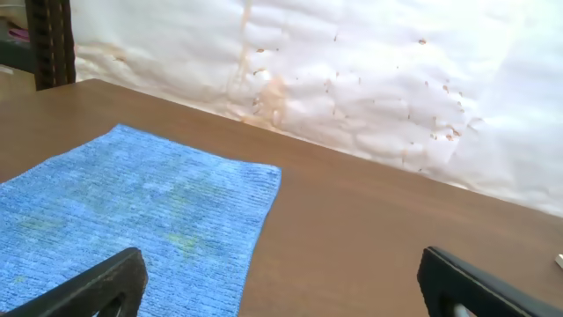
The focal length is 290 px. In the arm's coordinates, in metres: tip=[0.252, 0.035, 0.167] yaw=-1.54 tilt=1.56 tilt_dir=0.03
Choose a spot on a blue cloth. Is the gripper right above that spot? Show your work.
Blue cloth: at (139, 192)
Where the gripper would land: below the image
Offset right in the image ≈ -0.151 m
Offset up in the image ≈ 0.221 m
Image right, in the arm's axes = (cos(yaw), sin(yaw)) = (cos(-1.54), sin(-1.54)) = (0.031, -1.000)
Image up, in the arm's axes = (-sin(yaw), cos(yaw)) = (1.000, 0.031)
Move = offset right × image right + offset up × image up = -0.151 × (0.031, -1.000) + 0.221 × (1.000, 0.031) = (0.216, 0.158) m
Goal = tip + move = (0.252, 0.035) + (0.216, 0.158) = (0.468, 0.193) m
Distance to move = √(0.216² + 0.158²) = 0.268 m
Lined up (within 0.02 m)? 0.268 ≥ 0.02, so no
